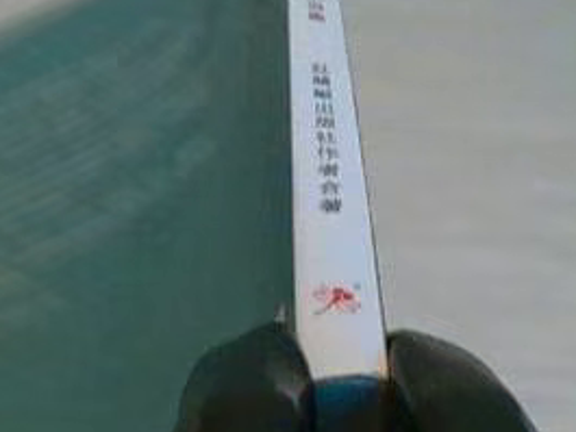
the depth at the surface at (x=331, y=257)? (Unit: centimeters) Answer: 10.4 cm
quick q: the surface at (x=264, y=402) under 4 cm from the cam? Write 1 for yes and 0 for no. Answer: 0
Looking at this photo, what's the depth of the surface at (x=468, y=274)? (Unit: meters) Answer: 0.515 m
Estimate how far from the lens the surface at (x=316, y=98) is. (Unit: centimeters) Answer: 13.2 cm
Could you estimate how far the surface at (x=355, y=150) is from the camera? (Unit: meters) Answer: 0.123 m
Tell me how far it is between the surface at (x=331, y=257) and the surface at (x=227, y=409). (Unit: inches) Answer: 1.3 in
